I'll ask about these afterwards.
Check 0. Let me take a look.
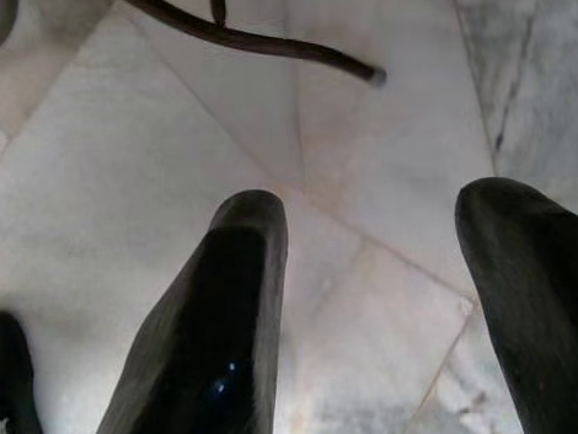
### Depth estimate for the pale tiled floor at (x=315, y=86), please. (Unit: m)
0.672 metres.

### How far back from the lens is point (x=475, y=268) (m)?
0.094 metres.

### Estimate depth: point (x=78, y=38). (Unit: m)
0.675 metres.

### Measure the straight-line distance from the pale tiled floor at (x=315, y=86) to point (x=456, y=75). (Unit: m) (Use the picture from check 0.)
0.202 metres.

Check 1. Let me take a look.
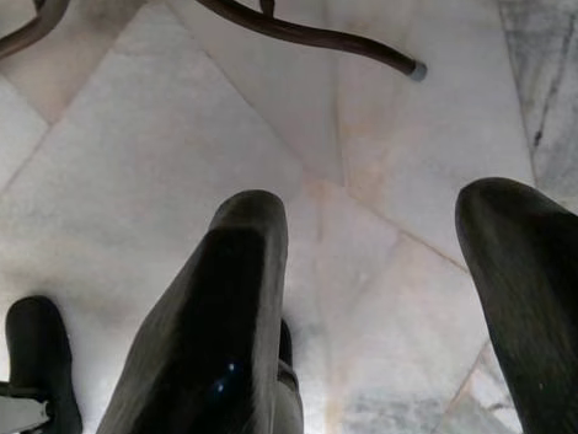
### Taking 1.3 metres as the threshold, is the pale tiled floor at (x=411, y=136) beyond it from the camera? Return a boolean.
False

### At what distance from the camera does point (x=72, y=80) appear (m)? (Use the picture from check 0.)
0.671 metres.

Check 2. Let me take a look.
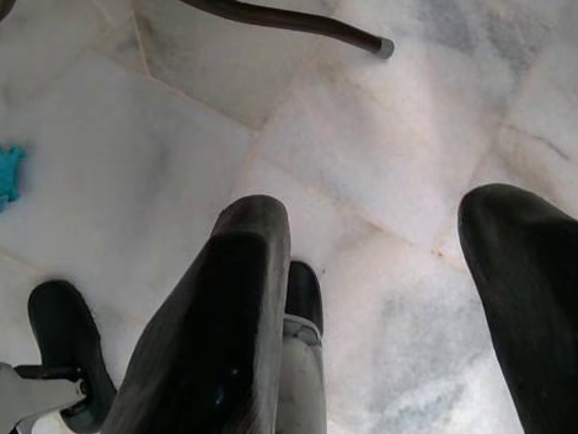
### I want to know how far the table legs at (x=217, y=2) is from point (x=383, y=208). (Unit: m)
0.329 metres.

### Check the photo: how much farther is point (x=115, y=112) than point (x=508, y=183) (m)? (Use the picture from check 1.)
0.574 metres.

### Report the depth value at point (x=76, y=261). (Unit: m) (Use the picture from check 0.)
0.650 metres.

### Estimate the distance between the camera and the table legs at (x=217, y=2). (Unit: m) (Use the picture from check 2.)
0.508 metres.

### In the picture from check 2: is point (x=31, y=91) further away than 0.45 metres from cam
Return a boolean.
True

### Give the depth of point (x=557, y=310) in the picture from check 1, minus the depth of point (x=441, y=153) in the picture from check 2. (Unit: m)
-0.599 metres.

